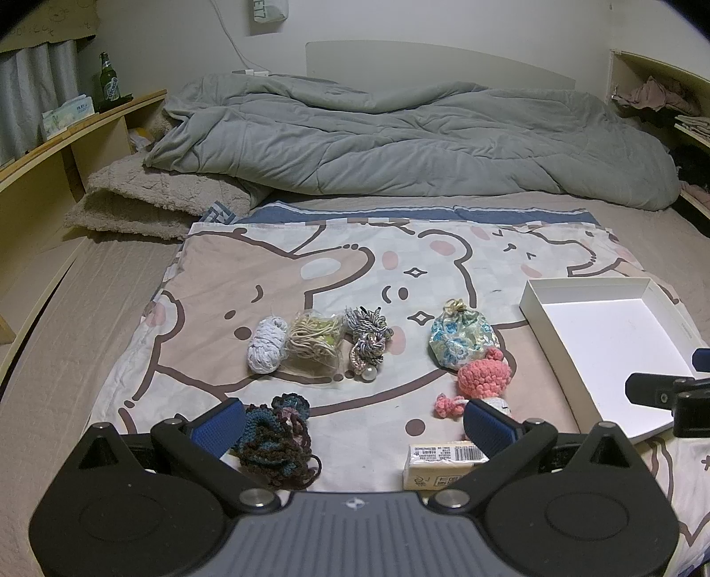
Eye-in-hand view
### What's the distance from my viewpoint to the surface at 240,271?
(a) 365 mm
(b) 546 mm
(b) 546 mm

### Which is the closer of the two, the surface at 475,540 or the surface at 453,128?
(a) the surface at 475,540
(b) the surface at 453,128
(a) the surface at 475,540

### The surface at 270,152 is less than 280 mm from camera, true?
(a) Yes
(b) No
(b) No

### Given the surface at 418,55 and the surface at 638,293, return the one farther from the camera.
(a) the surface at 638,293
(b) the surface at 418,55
(b) the surface at 418,55

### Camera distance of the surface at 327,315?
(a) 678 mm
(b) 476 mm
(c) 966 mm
(b) 476 mm

